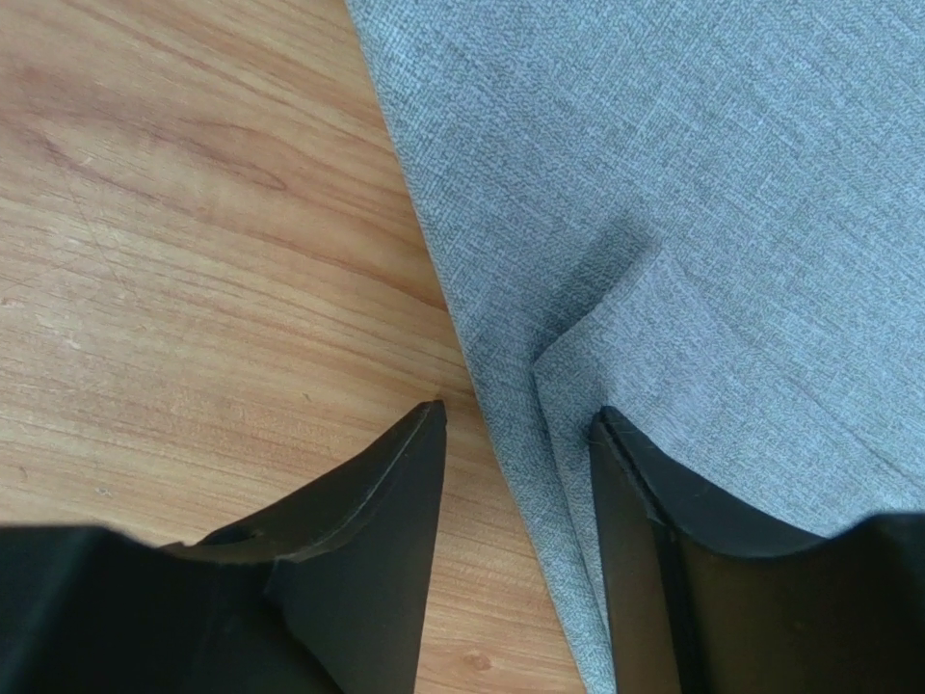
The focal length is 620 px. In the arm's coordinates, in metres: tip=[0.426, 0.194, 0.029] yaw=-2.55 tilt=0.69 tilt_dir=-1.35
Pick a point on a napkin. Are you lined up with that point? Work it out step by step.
Napkin: pixel (850, 217)
Going straight down, the gripper lands at: (512, 413)
Gap right in the image ≈ 0.096 m
Gap up in the image ≈ 0.045 m
Image right, in the arm's axes = (cos(yaw), sin(yaw)) = (cos(-2.55), sin(-2.55)) = (-0.830, -0.558)
Image up, in the arm's axes = (-sin(yaw), cos(yaw)) = (0.558, -0.830)
Move = gap right · image right + gap up · image up = 0.096 · (-0.830, -0.558) + 0.045 · (0.558, -0.830) = (-0.055, -0.091) m
Target = tip + move = (0.426, 0.194) + (-0.055, -0.091) = (0.371, 0.103) m
Distance to move = √((-0.055)² + (-0.091)²) = 0.106 m
Lined up (within 0.02 m)? 0.106 ≥ 0.02, so no
